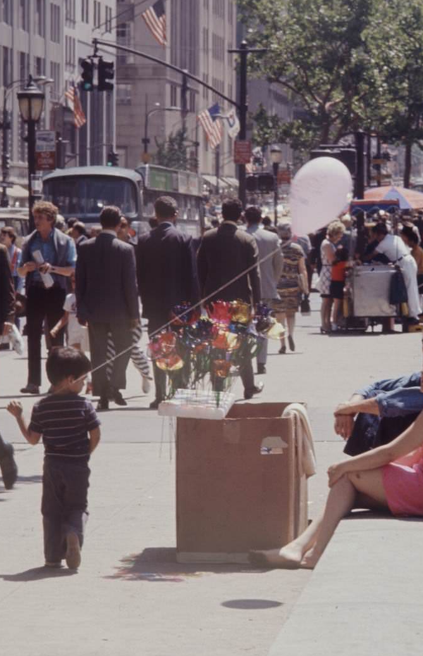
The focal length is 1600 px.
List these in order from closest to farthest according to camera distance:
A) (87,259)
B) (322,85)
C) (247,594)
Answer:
(247,594) → (87,259) → (322,85)

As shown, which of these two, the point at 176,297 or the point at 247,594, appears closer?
the point at 247,594

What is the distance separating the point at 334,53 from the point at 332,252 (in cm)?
5203

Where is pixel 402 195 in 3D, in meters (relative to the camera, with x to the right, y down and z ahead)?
(5.41, -3.75, 45.26)

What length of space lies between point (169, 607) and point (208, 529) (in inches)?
41.3

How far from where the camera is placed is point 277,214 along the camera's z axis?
6079 centimetres

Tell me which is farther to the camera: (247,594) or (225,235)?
(225,235)

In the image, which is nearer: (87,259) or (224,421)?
(224,421)

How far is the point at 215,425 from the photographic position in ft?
26.1

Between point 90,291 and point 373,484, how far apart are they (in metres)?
6.80

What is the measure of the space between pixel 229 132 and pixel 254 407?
68455mm

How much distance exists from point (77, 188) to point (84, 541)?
2965 centimetres

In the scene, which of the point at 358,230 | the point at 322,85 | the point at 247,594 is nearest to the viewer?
the point at 247,594

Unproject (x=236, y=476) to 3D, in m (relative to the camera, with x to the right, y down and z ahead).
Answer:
(0.13, 0.74, 7.96)

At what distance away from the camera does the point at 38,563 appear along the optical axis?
26.2ft

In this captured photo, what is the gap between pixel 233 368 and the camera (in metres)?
8.33

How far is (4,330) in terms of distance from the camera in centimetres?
1138

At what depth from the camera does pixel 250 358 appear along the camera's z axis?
869 centimetres

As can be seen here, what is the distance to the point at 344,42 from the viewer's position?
75.5m

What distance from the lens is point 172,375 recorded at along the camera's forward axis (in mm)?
8204

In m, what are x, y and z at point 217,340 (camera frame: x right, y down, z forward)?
(0.03, 0.07, 8.25)

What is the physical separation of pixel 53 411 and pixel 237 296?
7023 millimetres

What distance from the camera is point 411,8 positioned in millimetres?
77465
